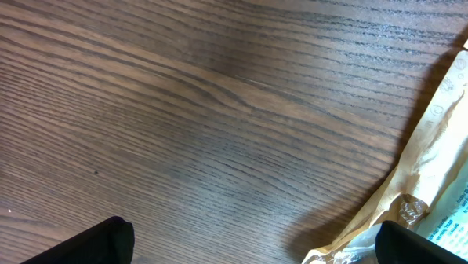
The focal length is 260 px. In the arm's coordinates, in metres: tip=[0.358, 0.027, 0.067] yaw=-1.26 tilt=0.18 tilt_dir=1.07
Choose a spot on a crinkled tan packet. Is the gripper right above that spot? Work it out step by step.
Crinkled tan packet: pixel (462, 115)
Where the gripper would land: (265, 158)
Offset right in the image ~ 0.107 m
Offset up in the image ~ 0.034 m
Image right, in the arm's axes = (cos(yaw), sin(yaw)) = (cos(-1.26), sin(-1.26)) = (0.306, -0.952)
Image up, in the arm's axes = (-sin(yaw), cos(yaw)) = (0.952, 0.306)
Move = offset right * image right + offset up * image up = 0.107 * (0.306, -0.952) + 0.034 * (0.952, 0.306) = (0.065, -0.091) m
New position = tip + move = (0.358, 0.027) + (0.065, -0.091) = (0.423, -0.064) m
Length of the move = sqrt(0.065**2 + (-0.091)**2) = 0.112 m
Lined up (within 0.02 m)? 0.112 >= 0.02, so no
